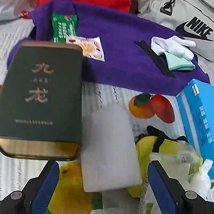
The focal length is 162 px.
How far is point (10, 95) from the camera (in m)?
0.122
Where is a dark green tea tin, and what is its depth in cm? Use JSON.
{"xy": [38, 102], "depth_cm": 12.5}
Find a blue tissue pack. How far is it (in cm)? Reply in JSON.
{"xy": [211, 128], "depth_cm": 18.3}
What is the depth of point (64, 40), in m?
0.245
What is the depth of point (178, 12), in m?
0.314
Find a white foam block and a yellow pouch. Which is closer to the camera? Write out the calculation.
White foam block: at (108, 149), depth ≈ 14.7 cm
Yellow pouch: at (145, 149), depth ≈ 17.2 cm
Depths: 14.7 < 17.2
Answer: white foam block
